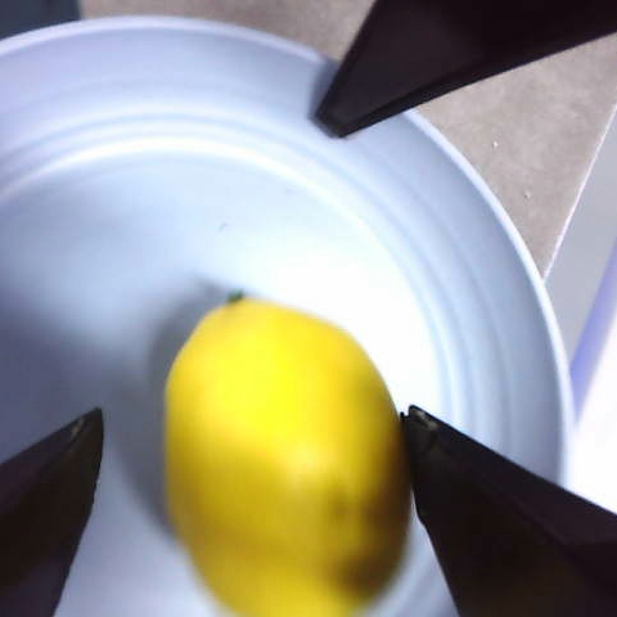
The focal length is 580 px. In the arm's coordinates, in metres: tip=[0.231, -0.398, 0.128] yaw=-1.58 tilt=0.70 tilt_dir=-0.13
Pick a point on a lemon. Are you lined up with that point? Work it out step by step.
Lemon: pixel (287, 478)
Spot straight below the gripper: (254, 427)
Offset right in the picture ≈ 0.004 m
Offset up in the picture ≈ -0.012 m
Picture right, in the arm's axes = (cos(yaw), sin(yaw)) = (cos(-1.58), sin(-1.58)) = (-0.009, -1.000)
Picture up, in the arm's axes = (-sin(yaw), cos(yaw)) = (1.000, -0.009)
Move = offset right × picture right + offset up × picture up = 0.004 × (-0.009, -1.000) + (-0.012) × (1.000, -0.009) = (-0.012, -0.004) m
Target = tip + move = (0.231, -0.398) + (-0.012, -0.004) = (0.219, -0.402) m
Length of the move = √((-0.012)² + (-0.004)²) = 0.013 m
Lined up (within 0.02 m)? 0.013 < 0.02, so yes
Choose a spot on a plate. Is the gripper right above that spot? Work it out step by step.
Plate: pixel (67, 192)
Spot straight below the gripper: (254, 427)
Offset right in the picture ≈ -0.058 m
Offset up in the picture ≈ 0.082 m
Picture right, in the arm's axes = (cos(yaw), sin(yaw)) = (cos(-1.58), sin(-1.58)) = (-0.009, -1.000)
Picture up, in the arm's axes = (-sin(yaw), cos(yaw)) = (1.000, -0.009)
Move = offset right × picture right + offset up × picture up = -0.058 × (-0.009, -1.000) + 0.082 × (1.000, -0.009) = (0.083, 0.057) m
Target = tip + move = (0.231, -0.398) + (0.083, 0.057) = (0.314, -0.341) m
Length of the move = √(0.083² + 0.057²) = 0.101 m
Lined up (within 0.02 m)? 0.101 ≥ 0.02, so no
